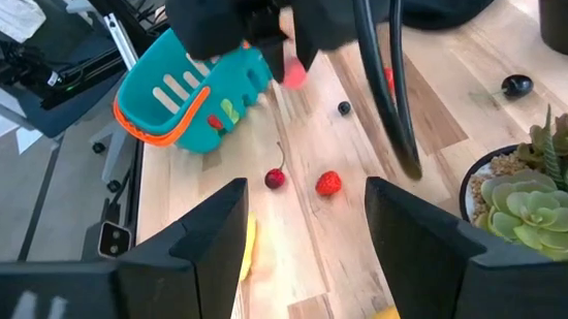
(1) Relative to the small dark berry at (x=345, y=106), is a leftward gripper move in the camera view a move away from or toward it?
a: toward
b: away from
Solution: b
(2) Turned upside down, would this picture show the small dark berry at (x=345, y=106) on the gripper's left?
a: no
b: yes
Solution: b
